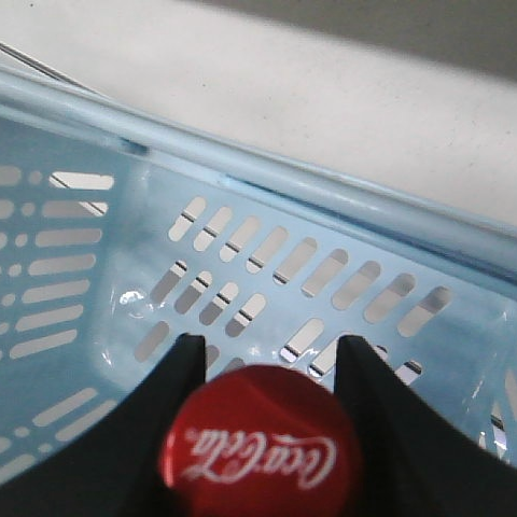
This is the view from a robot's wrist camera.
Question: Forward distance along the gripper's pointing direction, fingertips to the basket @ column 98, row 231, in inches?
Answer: About 8.4 in

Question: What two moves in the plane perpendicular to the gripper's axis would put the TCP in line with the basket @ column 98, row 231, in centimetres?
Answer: Left 10.8 cm, down 4.1 cm

